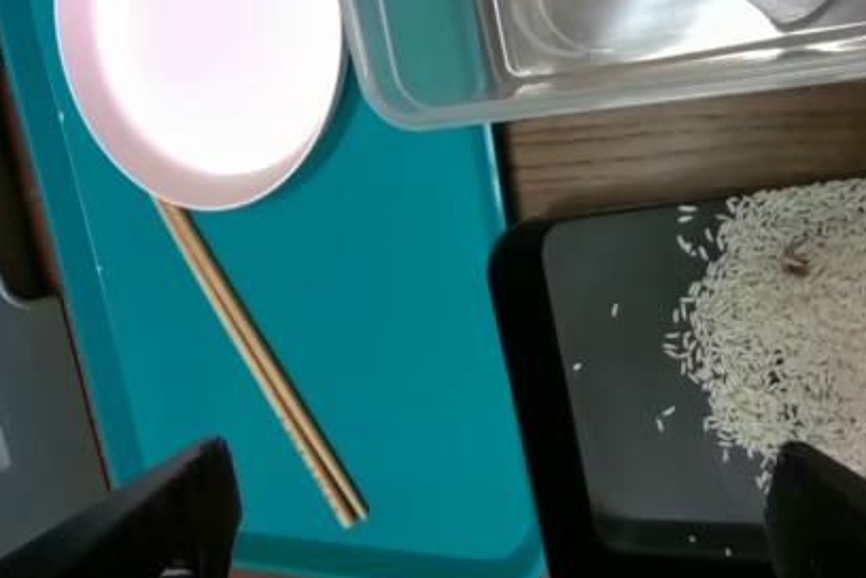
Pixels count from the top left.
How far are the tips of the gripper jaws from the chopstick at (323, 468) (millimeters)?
~328 mm
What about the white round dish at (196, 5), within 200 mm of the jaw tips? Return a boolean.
False
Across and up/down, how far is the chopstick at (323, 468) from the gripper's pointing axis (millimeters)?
101 mm left / 216 mm down
